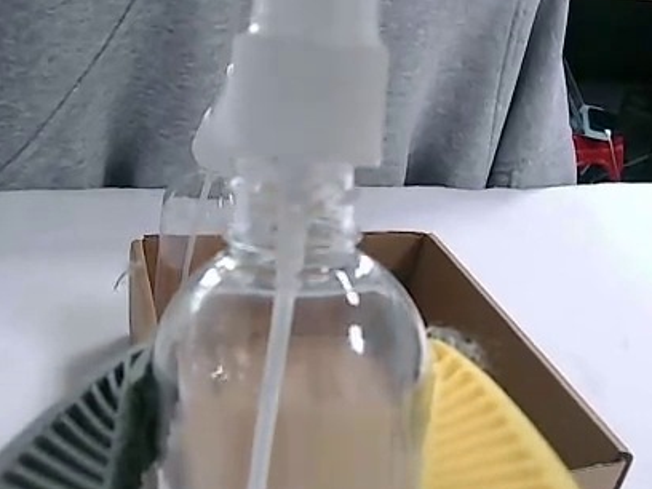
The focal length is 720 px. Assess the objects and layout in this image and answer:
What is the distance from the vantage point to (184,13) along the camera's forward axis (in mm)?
462

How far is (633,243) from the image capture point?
0.55 meters

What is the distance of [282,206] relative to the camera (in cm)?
9.9

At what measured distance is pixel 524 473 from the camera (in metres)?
0.10

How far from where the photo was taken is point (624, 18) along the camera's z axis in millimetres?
2076

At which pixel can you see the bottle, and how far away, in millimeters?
(285,373), 104 millimeters

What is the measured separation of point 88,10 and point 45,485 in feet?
1.37

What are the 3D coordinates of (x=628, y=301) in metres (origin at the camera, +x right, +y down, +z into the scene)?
(0.192, 0.036, 0.486)

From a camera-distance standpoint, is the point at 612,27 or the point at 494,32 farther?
the point at 612,27

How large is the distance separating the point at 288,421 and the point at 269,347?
0.01m

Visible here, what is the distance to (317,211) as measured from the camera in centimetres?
9.9

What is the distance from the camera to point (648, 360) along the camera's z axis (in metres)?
0.43

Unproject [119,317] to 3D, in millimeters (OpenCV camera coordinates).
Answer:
(-113, 40, 387)

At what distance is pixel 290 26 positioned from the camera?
0.09 m

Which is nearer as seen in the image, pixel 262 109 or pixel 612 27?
pixel 262 109

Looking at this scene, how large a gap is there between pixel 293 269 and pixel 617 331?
40.0cm
